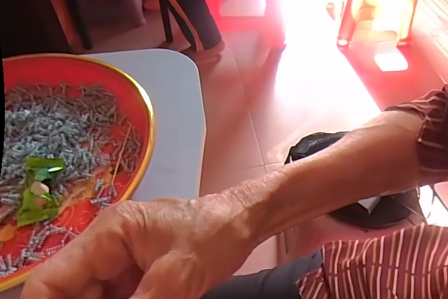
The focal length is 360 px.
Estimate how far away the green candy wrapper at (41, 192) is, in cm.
26.6
